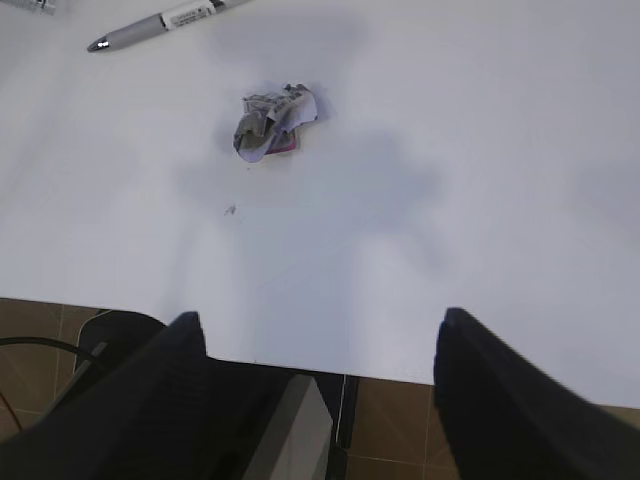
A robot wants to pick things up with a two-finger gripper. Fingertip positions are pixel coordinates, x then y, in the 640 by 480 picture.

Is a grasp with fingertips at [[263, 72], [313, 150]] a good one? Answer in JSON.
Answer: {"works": true}

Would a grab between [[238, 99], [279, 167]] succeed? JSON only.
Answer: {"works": true}

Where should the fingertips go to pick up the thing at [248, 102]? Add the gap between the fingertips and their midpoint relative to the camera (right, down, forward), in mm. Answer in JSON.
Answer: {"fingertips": [[253, 83], [296, 158]], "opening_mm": 56, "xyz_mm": [-30, -64, 312]}

